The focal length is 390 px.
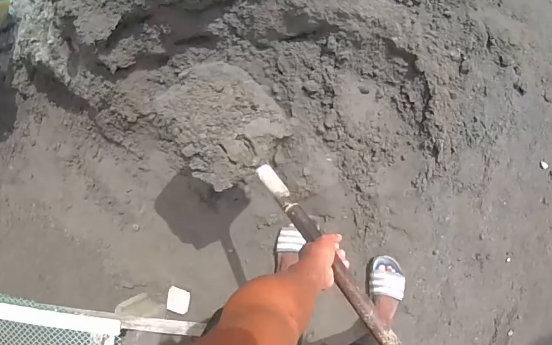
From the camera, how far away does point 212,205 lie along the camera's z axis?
4.375ft

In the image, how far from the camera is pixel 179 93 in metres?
0.82

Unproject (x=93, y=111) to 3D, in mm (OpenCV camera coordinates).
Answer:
(-673, -254, 1321)

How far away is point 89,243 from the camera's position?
149.2cm

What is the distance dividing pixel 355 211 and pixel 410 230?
198 millimetres

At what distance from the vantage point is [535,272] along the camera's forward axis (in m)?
1.12

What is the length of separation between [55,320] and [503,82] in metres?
1.71

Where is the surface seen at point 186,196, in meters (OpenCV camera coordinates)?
(-0.326, 0.079, 1.387)

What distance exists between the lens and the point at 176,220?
1400mm

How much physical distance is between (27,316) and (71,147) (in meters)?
0.72

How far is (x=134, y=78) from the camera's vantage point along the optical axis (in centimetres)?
129.4

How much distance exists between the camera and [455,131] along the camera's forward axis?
1.16 metres

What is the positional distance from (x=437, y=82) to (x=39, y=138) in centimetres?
164.7

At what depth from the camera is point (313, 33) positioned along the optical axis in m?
1.14

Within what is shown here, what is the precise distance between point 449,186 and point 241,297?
0.98m

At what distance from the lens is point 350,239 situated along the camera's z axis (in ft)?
4.07

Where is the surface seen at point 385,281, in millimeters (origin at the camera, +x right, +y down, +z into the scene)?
(350, 344, 1175)
